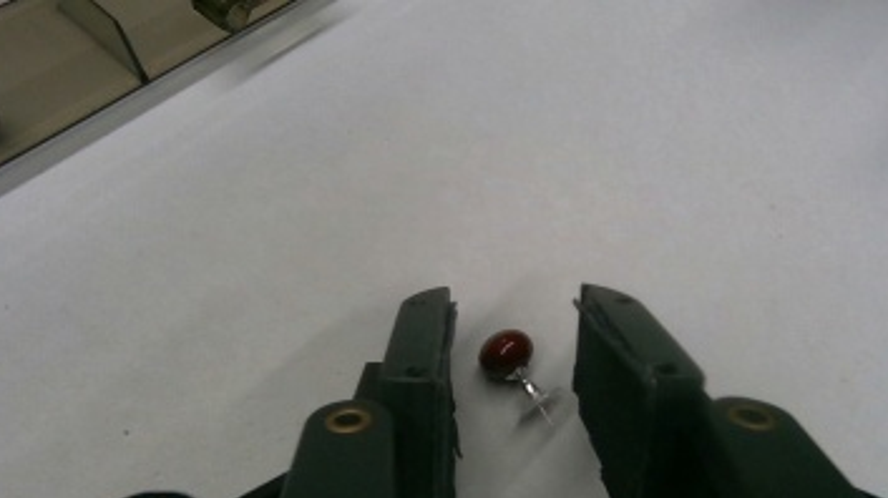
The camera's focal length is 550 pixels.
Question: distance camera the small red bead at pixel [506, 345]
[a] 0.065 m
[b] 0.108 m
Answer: b

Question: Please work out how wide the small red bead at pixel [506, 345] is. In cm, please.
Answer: 1.1 cm.

